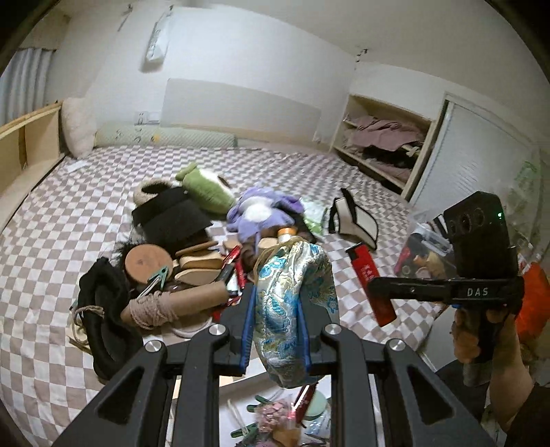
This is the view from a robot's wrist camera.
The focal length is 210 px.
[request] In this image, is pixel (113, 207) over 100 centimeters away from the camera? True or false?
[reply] False
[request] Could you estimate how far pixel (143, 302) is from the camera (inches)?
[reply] About 11.3 inches
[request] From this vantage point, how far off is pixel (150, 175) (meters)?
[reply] About 0.743 meters
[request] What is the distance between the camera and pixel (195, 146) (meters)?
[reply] About 1.099 meters
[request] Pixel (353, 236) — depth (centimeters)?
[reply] About 73.9 centimeters
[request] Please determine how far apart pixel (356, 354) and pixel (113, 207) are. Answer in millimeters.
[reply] About 714 millimeters
